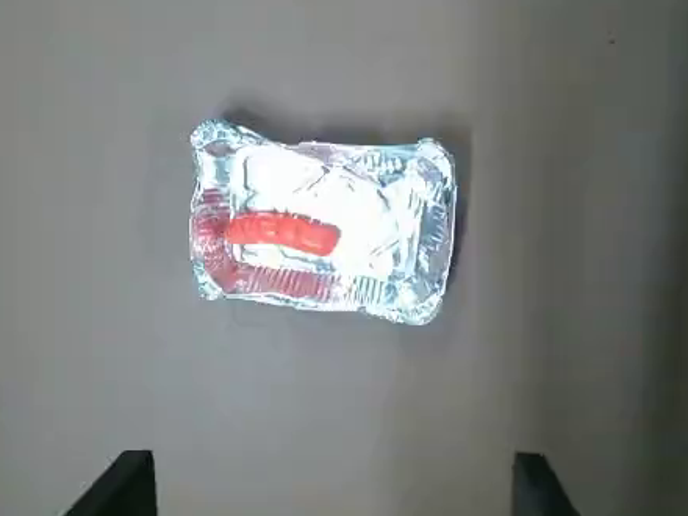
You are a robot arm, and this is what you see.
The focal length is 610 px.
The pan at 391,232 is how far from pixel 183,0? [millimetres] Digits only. 272
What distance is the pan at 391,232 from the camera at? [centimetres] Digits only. 54.1
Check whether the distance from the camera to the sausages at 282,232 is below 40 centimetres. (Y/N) N
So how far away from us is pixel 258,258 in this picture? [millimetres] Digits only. 557
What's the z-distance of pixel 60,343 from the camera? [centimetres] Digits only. 61.1
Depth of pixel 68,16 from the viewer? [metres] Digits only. 0.548
